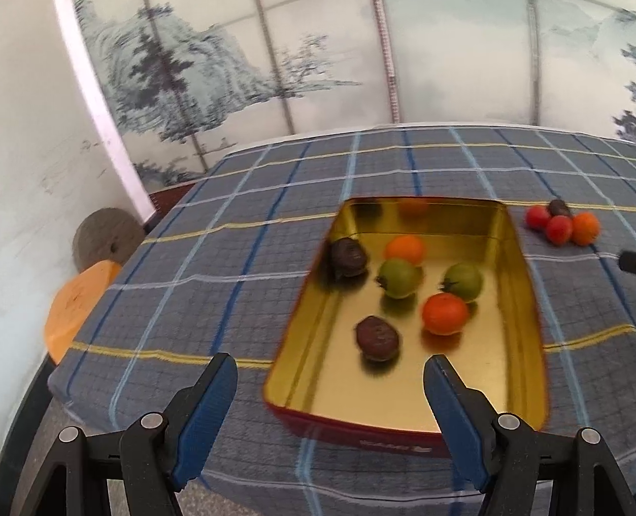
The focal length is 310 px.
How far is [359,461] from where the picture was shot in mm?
173

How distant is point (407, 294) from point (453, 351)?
6.4 centimetres

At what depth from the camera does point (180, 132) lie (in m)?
1.342

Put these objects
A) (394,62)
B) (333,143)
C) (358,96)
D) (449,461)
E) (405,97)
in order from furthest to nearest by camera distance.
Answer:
(358,96)
(405,97)
(394,62)
(333,143)
(449,461)

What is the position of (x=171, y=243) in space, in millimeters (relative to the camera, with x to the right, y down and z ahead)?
(-232, -26, 454)

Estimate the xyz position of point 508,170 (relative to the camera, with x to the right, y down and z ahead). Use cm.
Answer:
(30.0, -14.4, 41.5)

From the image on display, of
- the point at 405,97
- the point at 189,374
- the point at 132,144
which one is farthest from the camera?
the point at 132,144

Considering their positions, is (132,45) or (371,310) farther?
(132,45)

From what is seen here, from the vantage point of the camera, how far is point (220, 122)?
4.224ft

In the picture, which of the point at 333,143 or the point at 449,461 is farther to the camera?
the point at 333,143

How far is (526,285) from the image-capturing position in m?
0.203

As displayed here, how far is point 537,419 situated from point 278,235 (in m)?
0.342

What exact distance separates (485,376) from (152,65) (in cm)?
161.8

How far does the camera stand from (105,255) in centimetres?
133.8

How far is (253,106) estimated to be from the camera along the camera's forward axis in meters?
1.212

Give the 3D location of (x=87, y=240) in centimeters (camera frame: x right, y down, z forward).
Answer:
(-115.9, -10.5, 125.4)

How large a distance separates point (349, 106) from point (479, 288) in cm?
98.1

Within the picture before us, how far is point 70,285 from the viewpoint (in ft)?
2.551

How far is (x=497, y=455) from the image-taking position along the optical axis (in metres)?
0.056

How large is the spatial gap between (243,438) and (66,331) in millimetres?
734

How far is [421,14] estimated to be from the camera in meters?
0.690

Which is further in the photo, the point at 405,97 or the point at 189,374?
the point at 405,97

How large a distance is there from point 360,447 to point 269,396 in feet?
0.228
